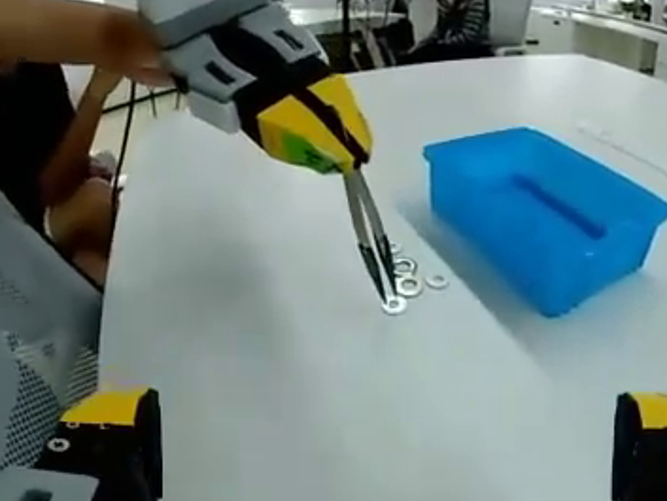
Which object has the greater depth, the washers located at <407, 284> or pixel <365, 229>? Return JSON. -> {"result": "washers located at <407, 284>"}
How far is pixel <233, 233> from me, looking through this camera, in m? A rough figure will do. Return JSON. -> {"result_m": 0.33}
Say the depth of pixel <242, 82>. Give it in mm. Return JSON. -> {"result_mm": 183}
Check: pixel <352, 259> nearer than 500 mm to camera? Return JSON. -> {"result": true}
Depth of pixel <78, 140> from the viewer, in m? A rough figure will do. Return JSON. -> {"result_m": 0.65}
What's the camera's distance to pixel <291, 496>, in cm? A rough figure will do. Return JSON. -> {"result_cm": 15}
